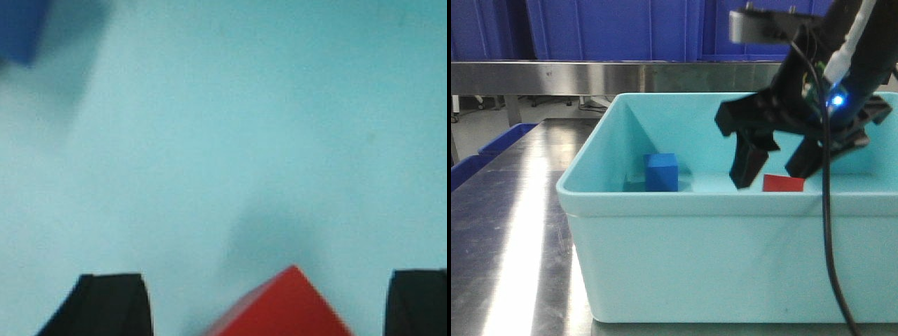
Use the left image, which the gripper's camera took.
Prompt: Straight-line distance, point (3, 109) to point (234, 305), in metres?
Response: 0.100 metres

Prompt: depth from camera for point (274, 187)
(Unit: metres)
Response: 0.184 metres

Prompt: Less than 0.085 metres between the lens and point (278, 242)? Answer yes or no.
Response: No

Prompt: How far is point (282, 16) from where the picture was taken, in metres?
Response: 0.190 metres

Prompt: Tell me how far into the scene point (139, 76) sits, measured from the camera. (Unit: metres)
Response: 0.190 metres

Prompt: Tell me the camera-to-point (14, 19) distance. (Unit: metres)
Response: 0.171 metres

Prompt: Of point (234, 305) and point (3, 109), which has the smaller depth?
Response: Point (234, 305)

